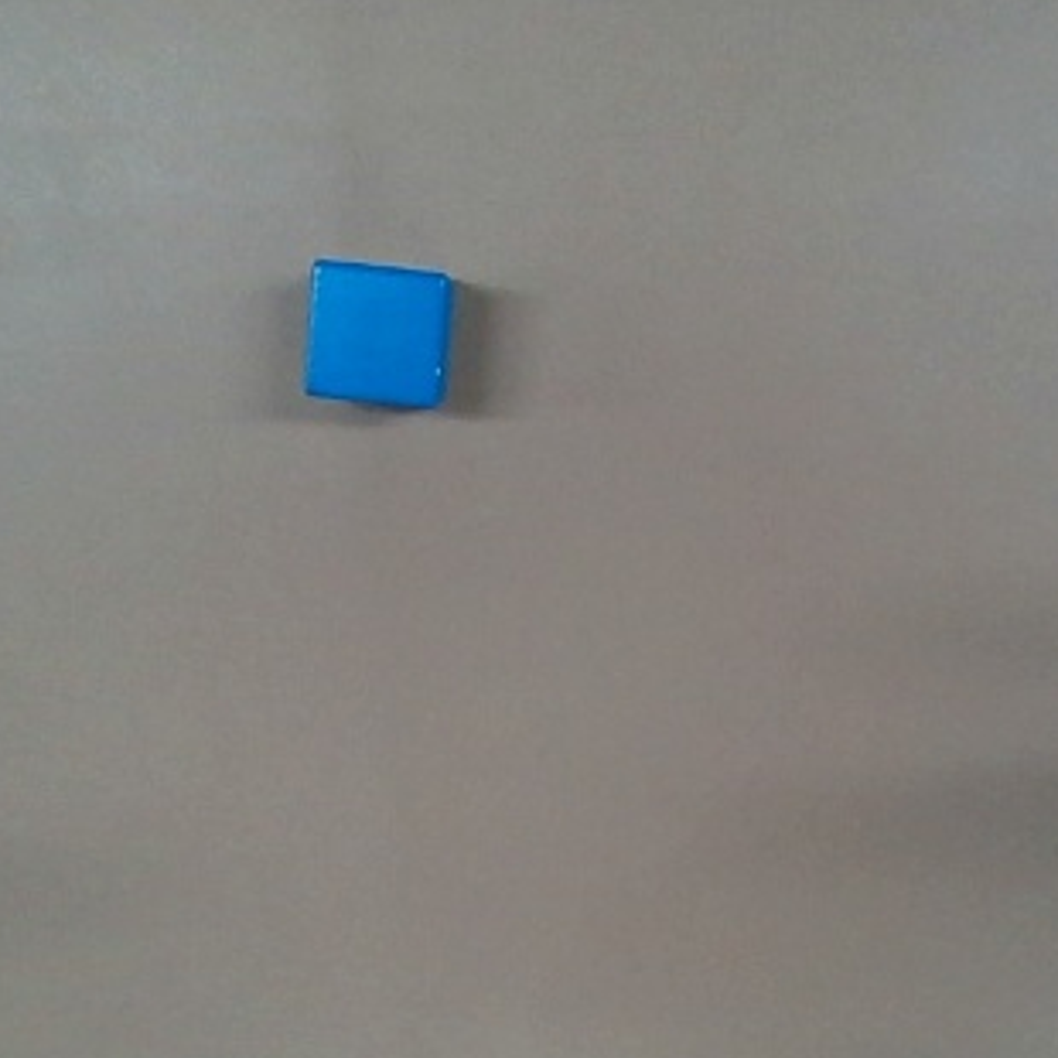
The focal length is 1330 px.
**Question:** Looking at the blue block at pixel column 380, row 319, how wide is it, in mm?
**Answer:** About 50 millimetres

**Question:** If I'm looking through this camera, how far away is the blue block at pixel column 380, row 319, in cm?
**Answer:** About 48.3 centimetres

